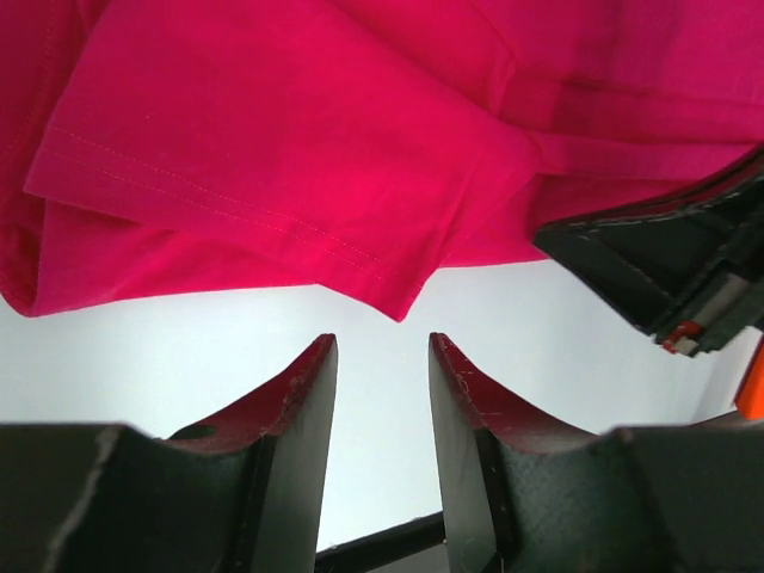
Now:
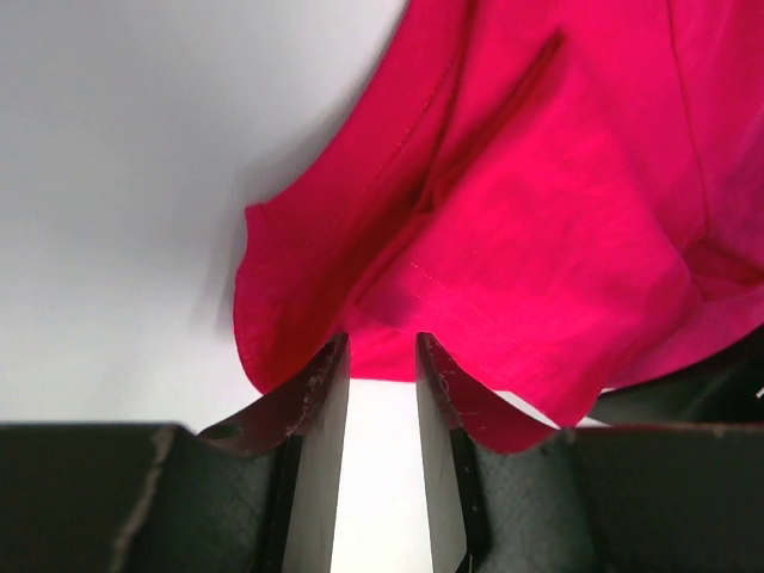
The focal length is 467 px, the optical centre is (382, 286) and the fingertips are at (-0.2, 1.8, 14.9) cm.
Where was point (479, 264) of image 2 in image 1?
[164, 130]
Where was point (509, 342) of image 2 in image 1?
[278, 222]
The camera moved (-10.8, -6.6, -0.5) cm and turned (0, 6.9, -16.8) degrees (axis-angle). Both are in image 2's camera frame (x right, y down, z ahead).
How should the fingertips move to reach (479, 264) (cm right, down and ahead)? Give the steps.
Same point in image 1: (164, 130)
Lens distortion: small
Corrected for the turn = (164, 130) rotated by (0, -6.9, 16.8) degrees = (151, 52)
Disparity in x = 151 − 479 = -328 px
Pixels from centre = 151 − 382 = -231 px
Depth = (focal length × move right − pixels from centre × move ahead) / disparity = (467 × (-10.8) − (-231) × (-0.5)) / (-328) = (-5043.6 − 115.5) / (-328) = -5159.1 / (-328) = 15.7 cm
Right of the camera = (x − centre x) × depth / focal length = (479 − 382) × 15.7 / 467 = 3.3 cm
Down from the camera = (y − centre y) × depth / focal length = (264 − 286) × 15.7 / 467 = -0.7 cm
From the fingertips = (right, down, depth) − fingertips = (3.3, -0.7, 15.7) − (-0.2, 1.8, 14.9) = (3.5, -2.5, 0.8) cm
Between the fingers? no
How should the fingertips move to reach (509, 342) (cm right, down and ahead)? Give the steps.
Same point in image 1: (278, 222)
Lens distortion: small
Corrected for the turn = (278, 222) rotated by (0, -6.9, 16.8) degrees = (242, 183)
Disparity in x = 242 − 509 = -267 px
Pixels from centre = 242 − 382 = -140 px
Depth = (focal length × move right − pixels from centre × move ahead) / disparity = (467 × (-10.8) − (-140) × (-0.5)) / (-267) = (-5043.6 − 70) / (-267) = -5113.6 / (-267) = 19.2 cm
Right of the camera = (x − centre x) × depth / focal length = (509 − 382) × 19.2 / 467 = 5.2 cm
Down from the camera = (y − centre y) × depth / focal length = (342 − 286) × 19.2 / 467 = 2.3 cm
From the fingertips = (right, down, depth) − fingertips = (5.2, 2.3, 19.2) − (-0.2, 1.8, 14.9) = (5.4, 0.5, 4.3) cm
Between the fingers? no
